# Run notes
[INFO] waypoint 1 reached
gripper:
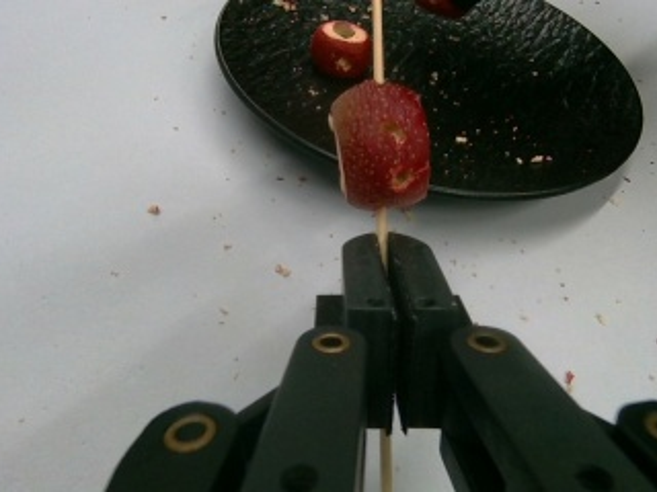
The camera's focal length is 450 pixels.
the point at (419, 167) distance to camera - 89 mm
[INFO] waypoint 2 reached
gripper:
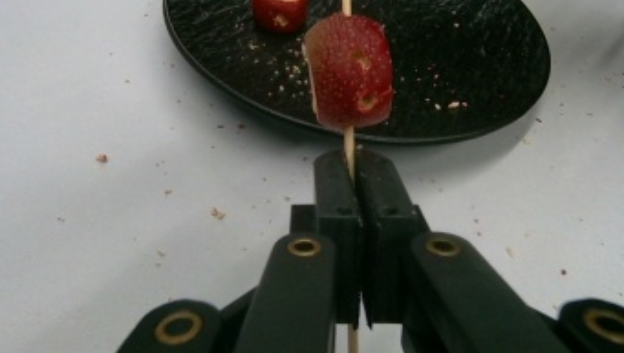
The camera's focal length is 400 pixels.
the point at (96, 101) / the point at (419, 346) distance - 172 mm
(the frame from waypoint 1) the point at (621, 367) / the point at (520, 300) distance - 38 mm
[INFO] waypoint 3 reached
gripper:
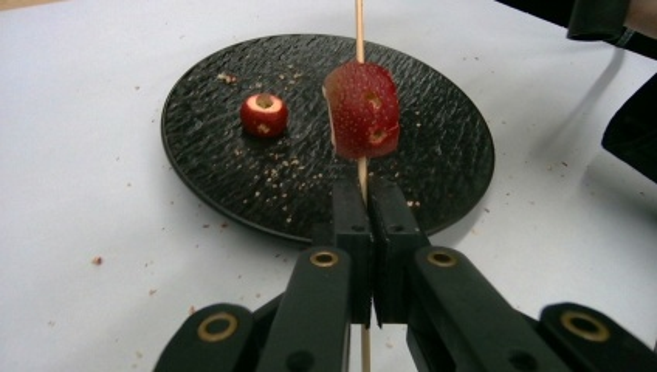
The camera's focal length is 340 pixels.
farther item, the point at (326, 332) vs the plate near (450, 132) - the plate near (450, 132)
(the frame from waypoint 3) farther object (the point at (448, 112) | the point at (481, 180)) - the point at (448, 112)
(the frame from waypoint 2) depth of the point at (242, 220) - 152 mm
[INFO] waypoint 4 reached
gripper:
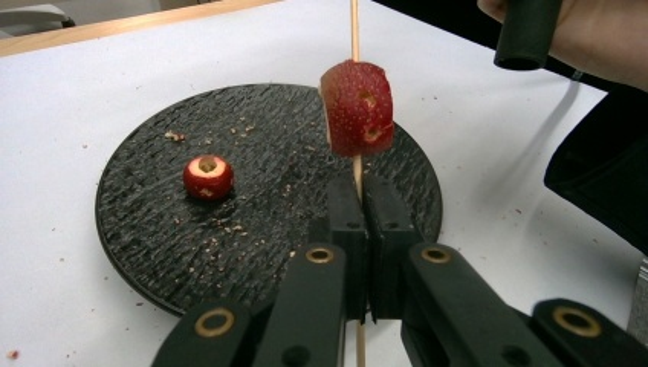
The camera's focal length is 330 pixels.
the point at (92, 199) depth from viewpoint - 208 mm
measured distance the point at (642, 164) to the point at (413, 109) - 190 mm
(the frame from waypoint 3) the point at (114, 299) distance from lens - 146 mm
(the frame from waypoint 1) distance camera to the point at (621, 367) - 148 mm
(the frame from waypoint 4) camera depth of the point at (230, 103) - 267 mm
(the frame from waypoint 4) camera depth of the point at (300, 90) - 285 mm
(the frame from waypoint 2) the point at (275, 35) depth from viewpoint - 208 mm
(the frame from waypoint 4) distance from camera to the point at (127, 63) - 328 mm
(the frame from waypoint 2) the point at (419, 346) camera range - 71 mm
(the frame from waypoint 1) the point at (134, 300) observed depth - 144 mm
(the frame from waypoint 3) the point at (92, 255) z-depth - 158 mm
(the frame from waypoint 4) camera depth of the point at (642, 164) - 160 mm
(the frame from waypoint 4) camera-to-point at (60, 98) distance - 276 mm
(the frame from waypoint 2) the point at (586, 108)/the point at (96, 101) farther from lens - the point at (586, 108)
